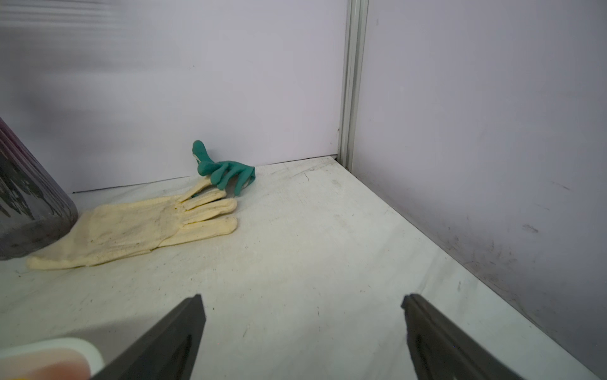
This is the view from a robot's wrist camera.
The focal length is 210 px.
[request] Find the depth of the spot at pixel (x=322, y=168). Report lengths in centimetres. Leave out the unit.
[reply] 51.6
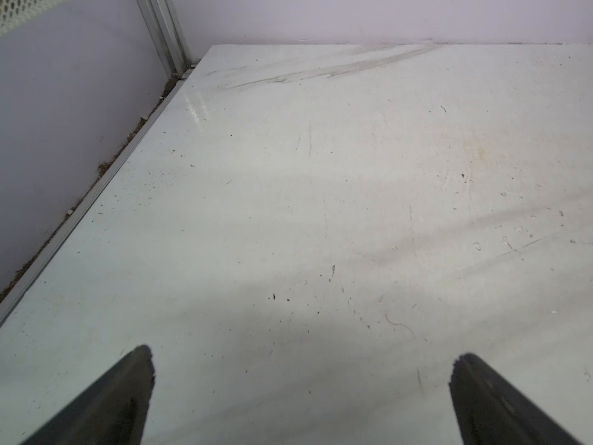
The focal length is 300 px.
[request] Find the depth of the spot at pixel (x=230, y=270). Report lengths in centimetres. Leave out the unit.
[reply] 20.3
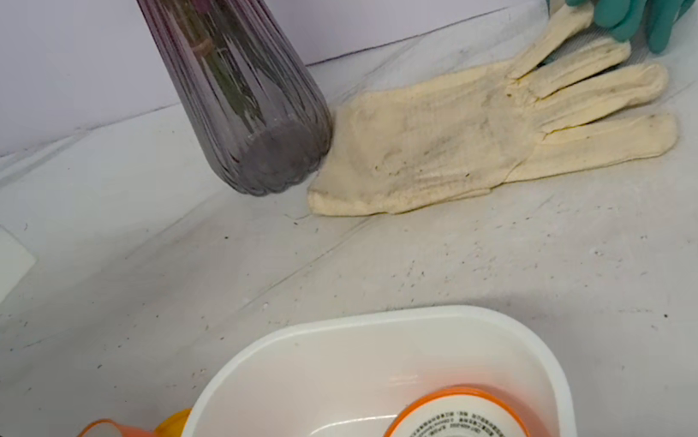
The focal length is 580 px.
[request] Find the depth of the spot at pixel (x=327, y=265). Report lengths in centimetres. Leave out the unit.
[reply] 38.8
